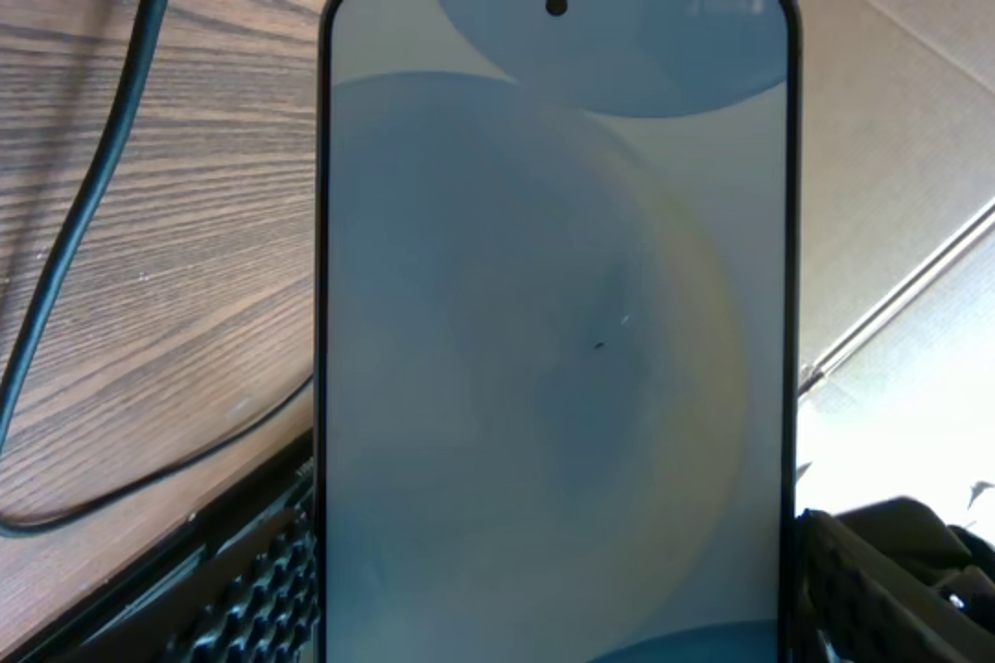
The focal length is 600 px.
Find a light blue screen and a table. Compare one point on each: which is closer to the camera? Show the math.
Light blue screen: pixel (553, 315), depth ≈ 9.6 cm
Table: pixel (148, 323), depth ≈ 21.1 cm
Comparison: 9.6 < 21.1
Closer to the camera: light blue screen
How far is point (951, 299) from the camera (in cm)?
76.1
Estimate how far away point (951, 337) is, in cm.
77.7
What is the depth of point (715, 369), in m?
0.10
